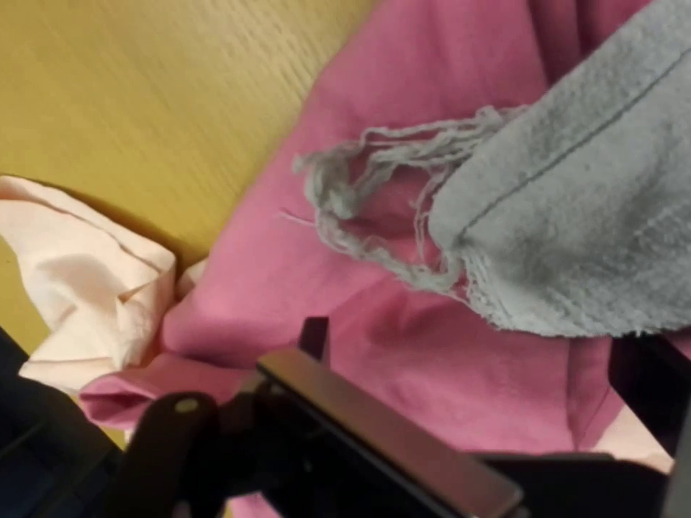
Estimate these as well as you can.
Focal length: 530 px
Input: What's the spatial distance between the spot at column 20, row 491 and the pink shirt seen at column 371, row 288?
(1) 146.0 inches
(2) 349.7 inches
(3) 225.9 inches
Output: 1
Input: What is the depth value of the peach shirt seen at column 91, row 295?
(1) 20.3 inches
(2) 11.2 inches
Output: 2
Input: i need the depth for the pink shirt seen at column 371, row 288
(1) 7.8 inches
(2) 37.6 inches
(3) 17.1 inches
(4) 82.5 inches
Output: 1
